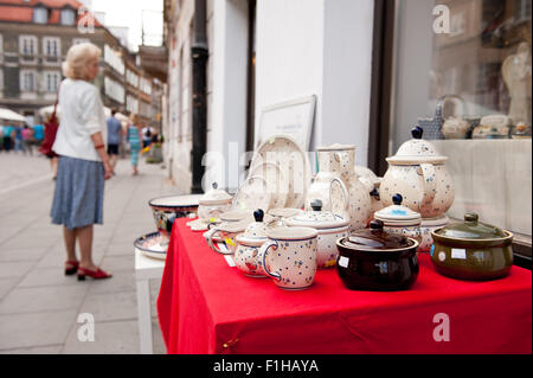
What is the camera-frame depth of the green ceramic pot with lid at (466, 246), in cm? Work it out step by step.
Edges: (430, 248), (512, 248)
Real span across the view: about 18.6 cm
Span in the image = 512 - 430 = 82 px
Focal length: about 410 px
Distance = focal length * real span / span in the image = 410 * 18.6 / 82 = 93.0 cm
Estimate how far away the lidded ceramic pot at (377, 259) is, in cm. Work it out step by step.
Edges: (335, 263), (418, 263)
Real span across the view: about 17.8 cm
Span in the image = 418 - 335 = 83 px
Distance = focal length * real span / span in the image = 410 * 17.8 / 83 = 87.9 cm
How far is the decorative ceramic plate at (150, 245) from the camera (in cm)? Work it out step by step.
Edges: (133, 245), (168, 245)
Real span across the view: about 17.1 cm
Span in the image = 168 - 133 = 35 px
Distance = focal length * real span / span in the image = 410 * 17.1 / 35 = 200.3 cm
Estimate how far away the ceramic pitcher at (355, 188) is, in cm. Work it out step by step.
Edges: (332, 145), (360, 227)
Real span across the view: about 25.8 cm
Span in the image = sqrt((360 - 332)^2 + (227 - 145)^2) = 87 px
Distance = focal length * real span / span in the image = 410 * 25.8 / 87 = 121.6 cm
